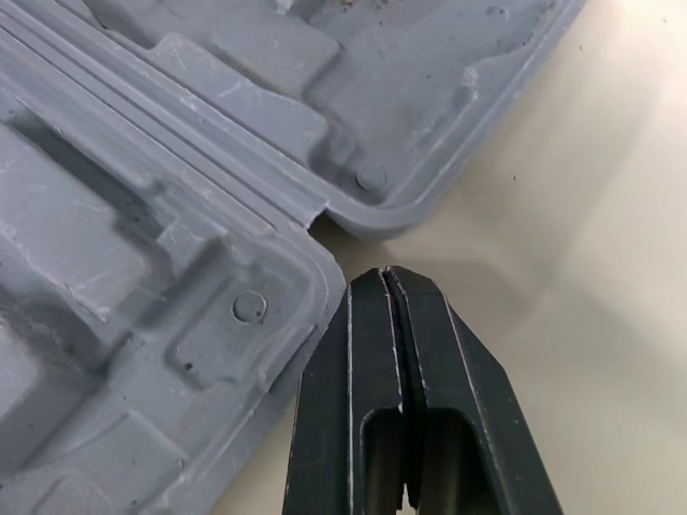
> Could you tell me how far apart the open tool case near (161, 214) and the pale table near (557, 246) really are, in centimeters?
9.7
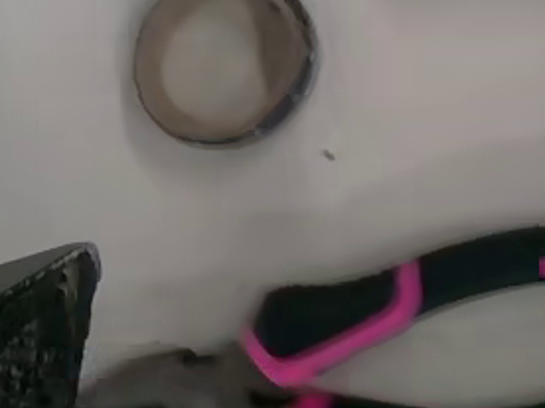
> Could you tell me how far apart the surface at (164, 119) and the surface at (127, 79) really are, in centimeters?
1.3
